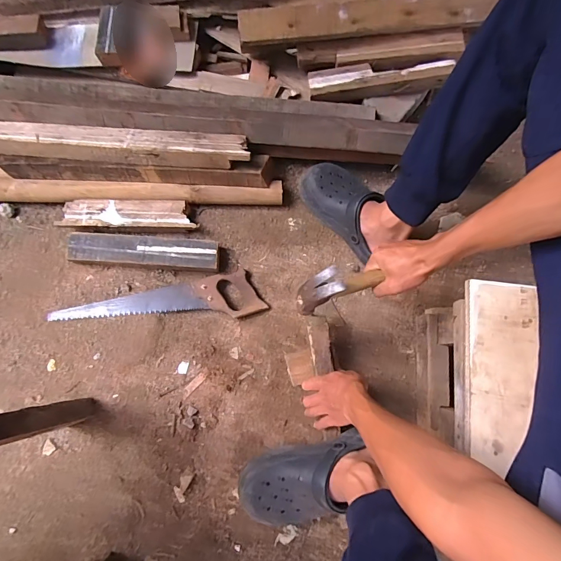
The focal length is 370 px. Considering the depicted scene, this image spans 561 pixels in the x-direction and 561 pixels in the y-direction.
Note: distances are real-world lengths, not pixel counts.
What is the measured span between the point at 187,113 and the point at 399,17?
46.5 cm

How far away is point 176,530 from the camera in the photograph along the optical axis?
65.9 centimetres

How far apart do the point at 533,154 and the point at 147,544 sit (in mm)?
851

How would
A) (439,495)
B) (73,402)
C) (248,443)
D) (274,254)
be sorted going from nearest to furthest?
(439,495), (73,402), (248,443), (274,254)

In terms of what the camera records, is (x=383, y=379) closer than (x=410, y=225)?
No

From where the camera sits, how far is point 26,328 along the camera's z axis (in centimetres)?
72.4

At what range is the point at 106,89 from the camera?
76.2cm

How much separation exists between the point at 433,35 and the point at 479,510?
843 millimetres

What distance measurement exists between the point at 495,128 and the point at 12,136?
828 millimetres

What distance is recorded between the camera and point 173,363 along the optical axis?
737 mm

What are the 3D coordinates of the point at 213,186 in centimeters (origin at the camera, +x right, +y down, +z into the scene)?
(-13.7, -19.3, 74.7)

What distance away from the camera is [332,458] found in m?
0.57

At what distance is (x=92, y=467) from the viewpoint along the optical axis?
2.209 ft

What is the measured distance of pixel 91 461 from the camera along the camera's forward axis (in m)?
0.68

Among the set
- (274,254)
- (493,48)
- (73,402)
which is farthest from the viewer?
(274,254)

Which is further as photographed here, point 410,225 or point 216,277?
point 216,277

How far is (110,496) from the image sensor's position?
2.183 ft

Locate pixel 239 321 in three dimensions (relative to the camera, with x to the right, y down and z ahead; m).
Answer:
(-0.086, 0.086, 0.759)

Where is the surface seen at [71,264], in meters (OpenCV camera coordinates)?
(-0.432, -0.034, 0.754)

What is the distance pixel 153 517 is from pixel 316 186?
0.69 meters

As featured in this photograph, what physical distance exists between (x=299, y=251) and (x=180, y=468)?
0.48 meters

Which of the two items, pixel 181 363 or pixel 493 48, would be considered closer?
pixel 493 48

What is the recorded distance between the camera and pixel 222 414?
2.343ft
